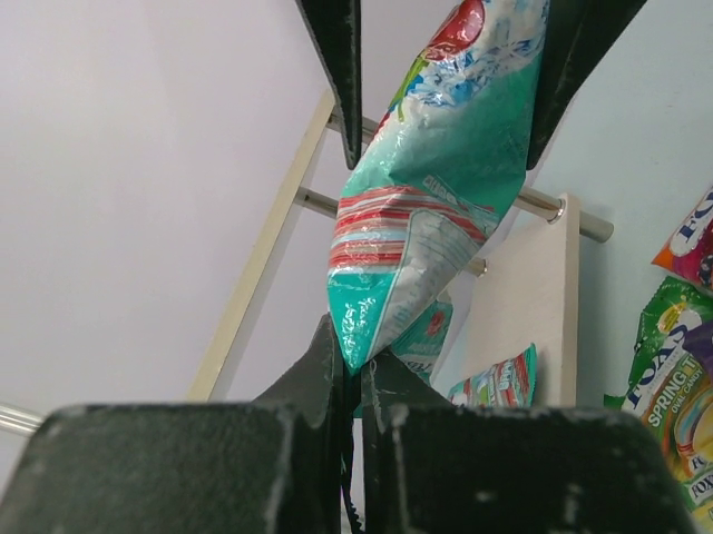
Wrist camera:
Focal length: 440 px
Query: Need to know how much deeper the surface at (511,388) is than the surface at (521,41). Answer in centimetres.
Result: 27.0 centimetres
Query: For the log: distance between the surface at (476,135) and the surface at (52,300) in centimetres?
Result: 85.3 centimetres
Query: What is the Euclidean distance between the surface at (403,53) and the surface at (547,227) in centimetres?
Result: 35.9 centimetres
Query: Which is the far one, the surface at (476,135) or the surface at (403,53)?
Result: the surface at (403,53)
Query: How far does the surface at (52,300) lie from the point of view of this shot in centimetres?
Result: 74.9 centimetres
Query: how far between the surface at (655,43) and the surface at (521,41)
Answer in centimetres.
Result: 56.7 centimetres
Query: How far into the scene is the surface at (547,227), counting from the camera in centimetres?
Result: 48.6 centimetres
